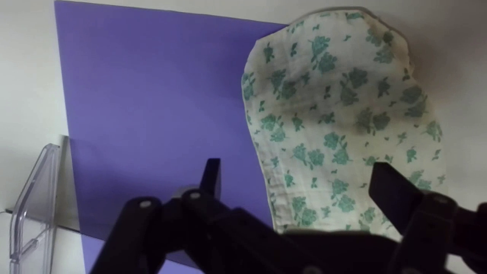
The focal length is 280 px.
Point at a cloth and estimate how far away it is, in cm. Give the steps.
Position in the image: (339, 109)
Edge pixels: (256, 151), (431, 106)
Span in the image = sqrt((431 - 256)^2 + (151 - 106)^2) = 181 px
Real span ≈ 13.8 cm
Depth = focal length * real span / span in the image = 280 * 13.8 / 181 = 21.3 cm
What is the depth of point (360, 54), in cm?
20.0
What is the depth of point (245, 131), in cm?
24.8
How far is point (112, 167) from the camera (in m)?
0.266
